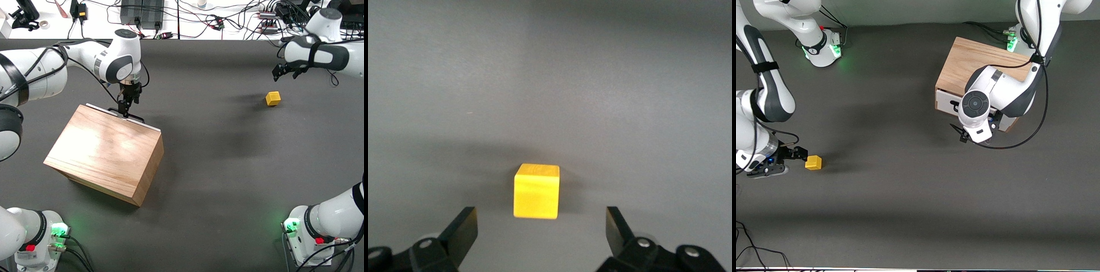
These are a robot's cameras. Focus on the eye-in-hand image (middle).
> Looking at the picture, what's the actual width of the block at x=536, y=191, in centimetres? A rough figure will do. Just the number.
5
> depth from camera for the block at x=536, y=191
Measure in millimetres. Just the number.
240
